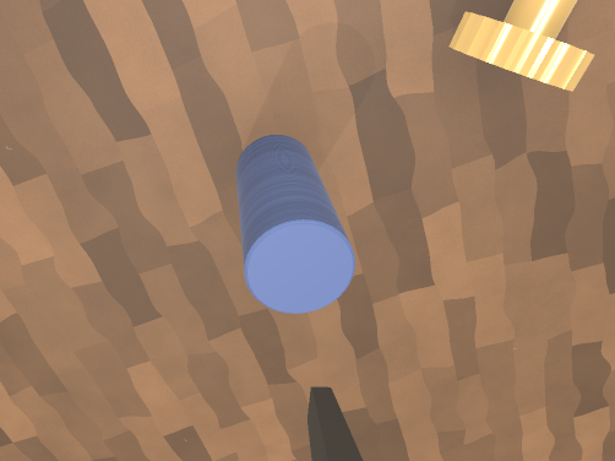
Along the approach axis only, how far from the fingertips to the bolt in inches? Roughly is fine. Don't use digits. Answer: Five inches.
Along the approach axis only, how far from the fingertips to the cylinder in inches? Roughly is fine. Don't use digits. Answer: Three inches.
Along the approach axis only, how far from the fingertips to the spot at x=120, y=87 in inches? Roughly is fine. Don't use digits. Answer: Six inches.
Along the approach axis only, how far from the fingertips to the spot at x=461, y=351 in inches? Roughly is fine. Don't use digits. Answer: Six inches.
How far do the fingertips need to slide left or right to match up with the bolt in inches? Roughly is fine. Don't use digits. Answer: Right: five inches.
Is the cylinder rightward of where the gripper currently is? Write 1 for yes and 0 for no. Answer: 1
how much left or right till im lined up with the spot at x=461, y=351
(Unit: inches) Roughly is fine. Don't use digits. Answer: Right: six inches.
